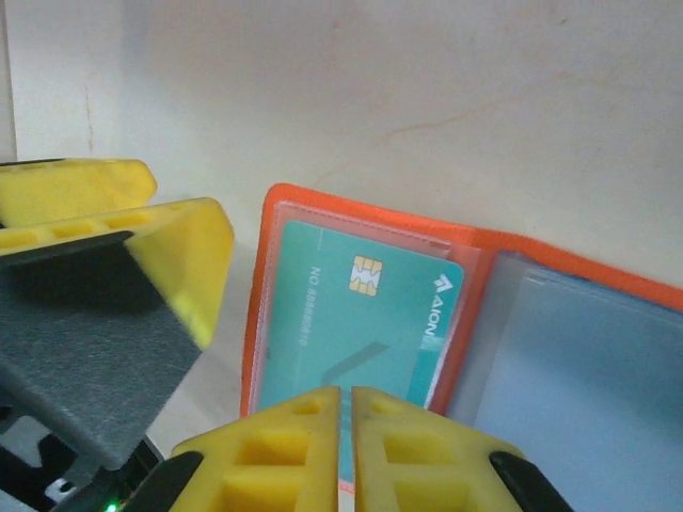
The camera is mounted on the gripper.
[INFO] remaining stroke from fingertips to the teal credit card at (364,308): 0.040 m
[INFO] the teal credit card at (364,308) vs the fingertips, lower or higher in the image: Higher
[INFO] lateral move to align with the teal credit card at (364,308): Right by 0.006 m
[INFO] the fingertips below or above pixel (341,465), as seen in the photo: Above
